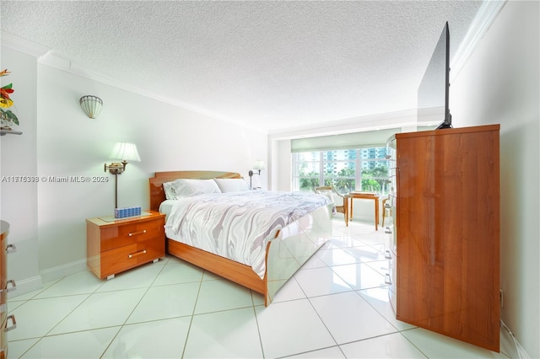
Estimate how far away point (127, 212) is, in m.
2.27
